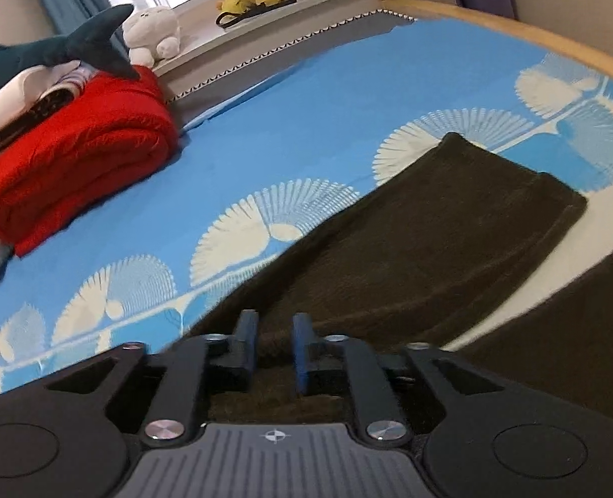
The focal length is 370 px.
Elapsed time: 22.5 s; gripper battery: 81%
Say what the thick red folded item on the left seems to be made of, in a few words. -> Soft, fuzzy fabric
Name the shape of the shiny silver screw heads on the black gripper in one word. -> Round
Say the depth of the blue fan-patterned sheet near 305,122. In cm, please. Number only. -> 74.0
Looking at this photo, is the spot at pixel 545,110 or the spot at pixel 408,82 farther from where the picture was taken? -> spot at pixel 408,82
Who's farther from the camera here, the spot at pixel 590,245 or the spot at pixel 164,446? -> spot at pixel 590,245
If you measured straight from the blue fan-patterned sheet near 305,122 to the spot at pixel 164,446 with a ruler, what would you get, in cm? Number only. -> 74.7
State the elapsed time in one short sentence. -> The elapsed time is 22.5 s.
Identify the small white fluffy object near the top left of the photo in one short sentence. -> It is a white plush toy.
